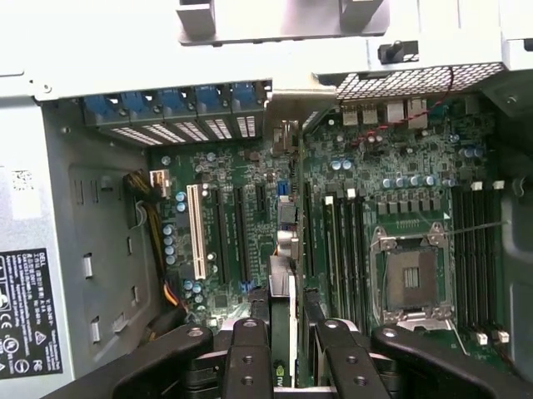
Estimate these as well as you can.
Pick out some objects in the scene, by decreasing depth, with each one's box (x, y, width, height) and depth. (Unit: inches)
1. CPU socket: [370, 223, 82, 100], 12.2 in
2. green motherboard: [150, 98, 354, 265], 12.1 in
3. black RAM module: [349, 197, 21, 138], 12.1 in
4. black RAM module: [341, 199, 16, 122], 12.0 in
5. black RAM module: [323, 196, 23, 122], 11.4 in
6. black cable bundle: [123, 170, 60, 138], 9.2 in

